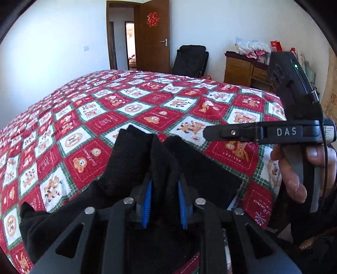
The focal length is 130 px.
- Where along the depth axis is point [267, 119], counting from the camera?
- 21.9 cm
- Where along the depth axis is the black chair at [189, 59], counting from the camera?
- 166.5 cm
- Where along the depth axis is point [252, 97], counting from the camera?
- 29.8 cm
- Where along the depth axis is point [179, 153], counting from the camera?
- 19.3 cm
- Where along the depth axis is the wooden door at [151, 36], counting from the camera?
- 177.5 cm
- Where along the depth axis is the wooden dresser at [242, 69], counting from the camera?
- 98.2 cm
